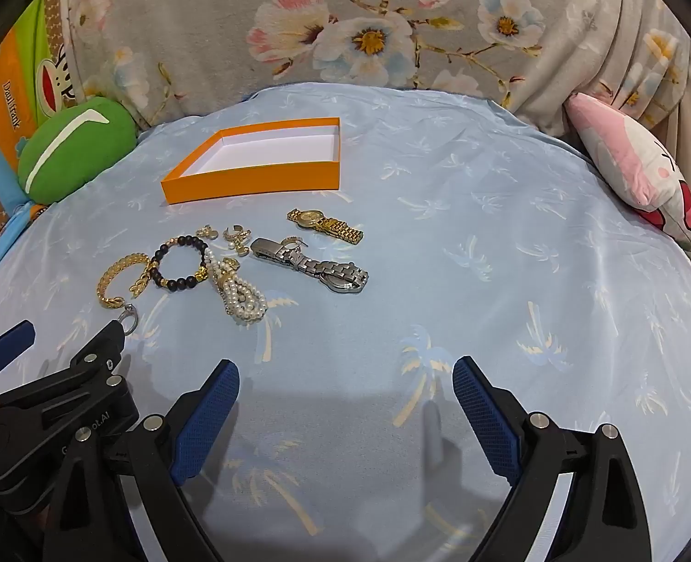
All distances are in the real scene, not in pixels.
Give me the direct distance from pixel 153,120 to pixel 258,144.

42.8 cm.

So how far away from us is pixel 153,120 in this picture?

52.3 cm.

I want to know how far pixel 429,167 is from the camera.

32.7 cm.

Taking pixel 561,368 as the closer one, how much farther is pixel 258,144?

26.9 cm.

